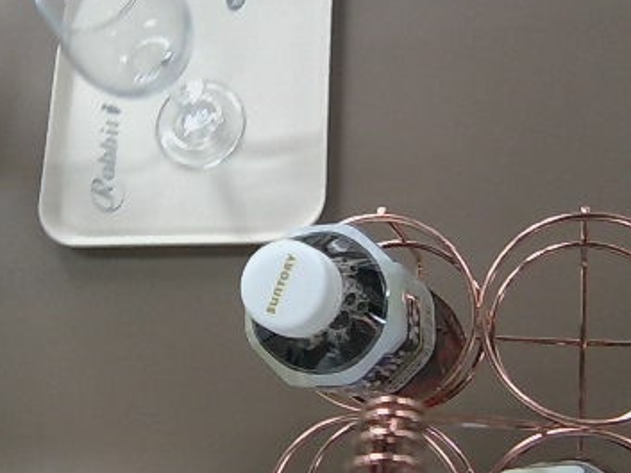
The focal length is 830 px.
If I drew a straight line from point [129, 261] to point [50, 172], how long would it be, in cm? approximately 9.3 cm
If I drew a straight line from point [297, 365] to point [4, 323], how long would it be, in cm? approximately 32.8 cm
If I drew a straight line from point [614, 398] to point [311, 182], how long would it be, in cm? approximately 23.8 cm
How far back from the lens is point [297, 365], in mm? approximately 308 mm
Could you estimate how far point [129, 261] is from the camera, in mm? approximately 569 mm
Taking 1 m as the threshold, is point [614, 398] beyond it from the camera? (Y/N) N
